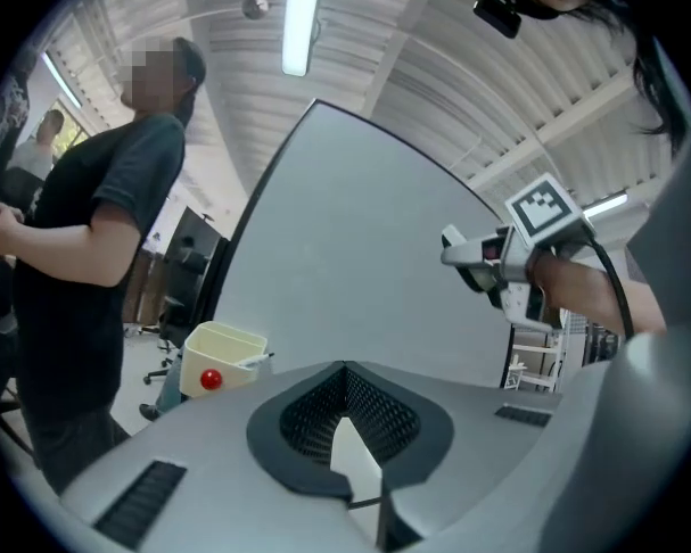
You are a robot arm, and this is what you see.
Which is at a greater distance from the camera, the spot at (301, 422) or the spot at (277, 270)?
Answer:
My answer is the spot at (277, 270).
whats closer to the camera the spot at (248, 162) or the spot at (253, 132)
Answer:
The spot at (253, 132) is nearer the lens.
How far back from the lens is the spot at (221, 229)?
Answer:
Approximately 136.5 in.
